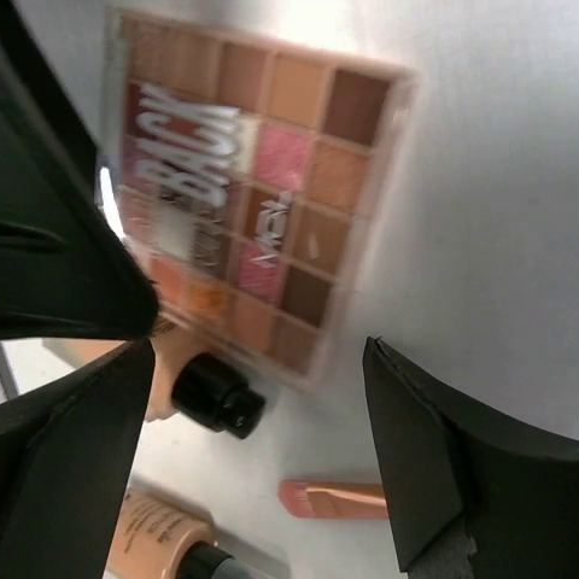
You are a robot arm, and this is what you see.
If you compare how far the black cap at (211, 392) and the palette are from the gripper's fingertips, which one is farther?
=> The palette.
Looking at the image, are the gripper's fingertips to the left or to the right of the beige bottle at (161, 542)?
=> Right.
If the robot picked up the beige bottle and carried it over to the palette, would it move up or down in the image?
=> Up.
